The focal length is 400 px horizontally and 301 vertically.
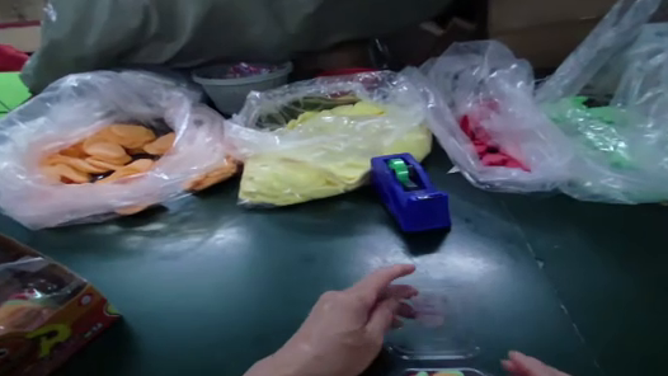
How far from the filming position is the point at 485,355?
1.010 ft

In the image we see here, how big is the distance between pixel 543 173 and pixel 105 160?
0.719 metres

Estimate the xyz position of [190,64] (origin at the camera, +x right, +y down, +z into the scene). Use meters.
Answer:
(-0.337, -0.381, 0.974)

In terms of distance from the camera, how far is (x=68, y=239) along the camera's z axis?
23.66 inches

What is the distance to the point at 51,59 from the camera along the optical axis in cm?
85.2

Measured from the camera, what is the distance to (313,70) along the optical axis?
3.965ft

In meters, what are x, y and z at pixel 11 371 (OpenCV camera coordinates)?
(-0.264, 0.199, 0.314)

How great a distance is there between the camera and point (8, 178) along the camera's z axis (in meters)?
0.555

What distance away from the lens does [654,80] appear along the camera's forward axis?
19.45 inches

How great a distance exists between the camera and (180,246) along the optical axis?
0.609 meters

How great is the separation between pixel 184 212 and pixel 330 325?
1.421 feet

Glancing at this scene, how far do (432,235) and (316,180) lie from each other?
192 millimetres

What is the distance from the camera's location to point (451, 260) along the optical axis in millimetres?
451

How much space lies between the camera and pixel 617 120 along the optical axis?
52.4 centimetres

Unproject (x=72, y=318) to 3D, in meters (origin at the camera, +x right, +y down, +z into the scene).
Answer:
(-0.238, 0.158, 0.356)

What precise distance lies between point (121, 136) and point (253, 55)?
40.2 cm

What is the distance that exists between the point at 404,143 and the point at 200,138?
12.63 inches

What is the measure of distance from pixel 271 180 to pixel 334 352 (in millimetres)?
373
